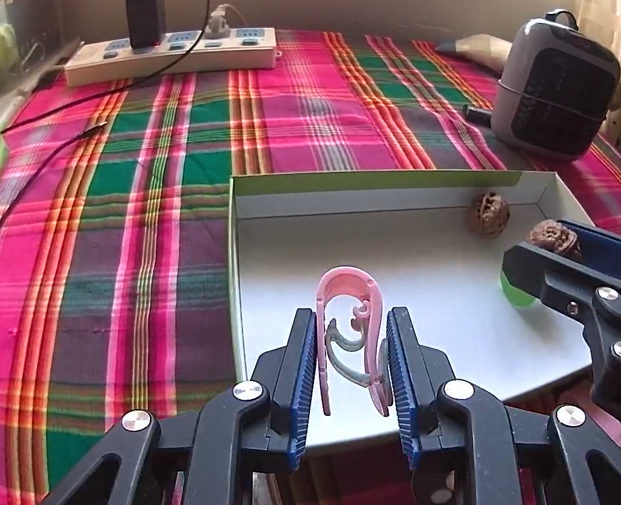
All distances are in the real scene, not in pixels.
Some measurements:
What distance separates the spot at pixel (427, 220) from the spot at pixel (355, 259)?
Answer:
About 6.2 cm
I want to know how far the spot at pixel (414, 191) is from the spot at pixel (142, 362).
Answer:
About 18.9 cm
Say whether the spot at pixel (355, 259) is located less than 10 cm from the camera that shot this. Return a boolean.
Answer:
False
